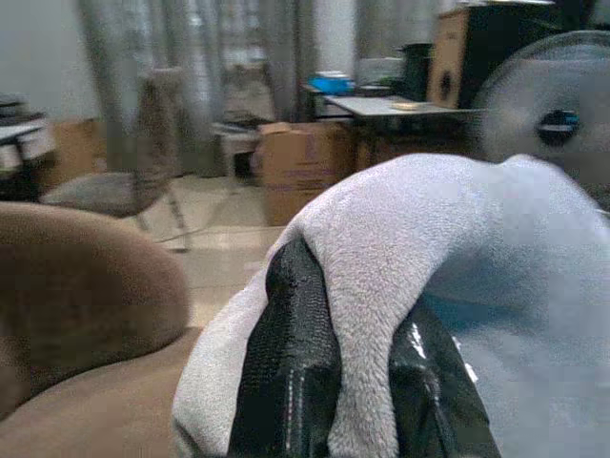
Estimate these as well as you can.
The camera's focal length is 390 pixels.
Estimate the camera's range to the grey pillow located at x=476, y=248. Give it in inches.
That's 3.3 in.
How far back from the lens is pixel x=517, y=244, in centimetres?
The depth is 9.2 cm.
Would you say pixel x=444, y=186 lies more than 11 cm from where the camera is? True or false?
false
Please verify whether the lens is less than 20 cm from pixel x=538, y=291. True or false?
true
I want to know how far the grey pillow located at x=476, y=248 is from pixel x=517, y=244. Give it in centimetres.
Straight line: 1.5 cm.
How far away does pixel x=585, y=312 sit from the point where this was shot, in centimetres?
Estimated at 10.1 cm.
